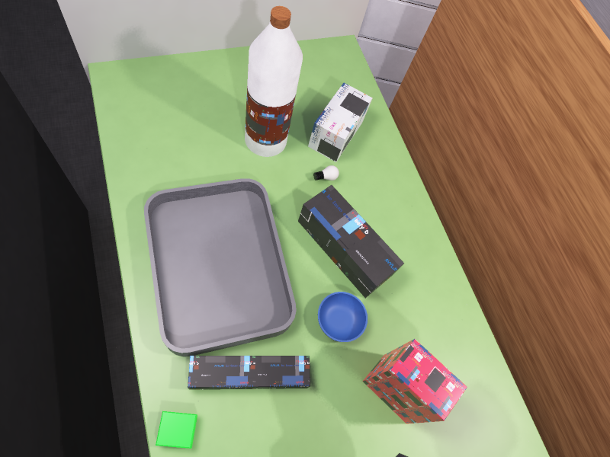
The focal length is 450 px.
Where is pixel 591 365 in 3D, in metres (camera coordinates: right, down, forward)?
(0.587, 0.281, 0.916)

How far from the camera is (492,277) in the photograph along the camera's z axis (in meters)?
1.157

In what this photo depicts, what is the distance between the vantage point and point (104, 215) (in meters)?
1.495

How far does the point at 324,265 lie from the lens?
0.836 m

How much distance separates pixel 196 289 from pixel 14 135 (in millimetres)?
529

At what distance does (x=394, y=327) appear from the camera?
80.5 centimetres

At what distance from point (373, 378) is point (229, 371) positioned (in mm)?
226

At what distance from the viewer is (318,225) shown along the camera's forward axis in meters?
0.801

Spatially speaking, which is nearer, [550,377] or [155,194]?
[155,194]

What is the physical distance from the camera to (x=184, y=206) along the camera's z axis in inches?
33.09

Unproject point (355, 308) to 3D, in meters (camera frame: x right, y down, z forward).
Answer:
(0.091, 0.142, 0.798)

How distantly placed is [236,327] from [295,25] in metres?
0.696

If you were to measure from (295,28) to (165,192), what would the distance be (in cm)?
51.2

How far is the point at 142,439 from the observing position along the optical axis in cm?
123.9

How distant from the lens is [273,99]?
762mm

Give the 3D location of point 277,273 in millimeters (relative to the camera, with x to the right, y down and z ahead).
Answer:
(-51, 82, 812)

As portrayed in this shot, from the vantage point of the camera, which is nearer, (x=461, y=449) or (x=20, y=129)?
(x=461, y=449)

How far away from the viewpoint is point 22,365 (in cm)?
71.6

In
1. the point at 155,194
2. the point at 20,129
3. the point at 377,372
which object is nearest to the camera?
the point at 377,372

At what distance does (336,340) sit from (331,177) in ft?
1.062

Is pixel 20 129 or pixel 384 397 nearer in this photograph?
pixel 384 397

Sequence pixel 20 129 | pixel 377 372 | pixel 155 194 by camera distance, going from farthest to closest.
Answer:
pixel 20 129
pixel 155 194
pixel 377 372

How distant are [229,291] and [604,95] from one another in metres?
0.731
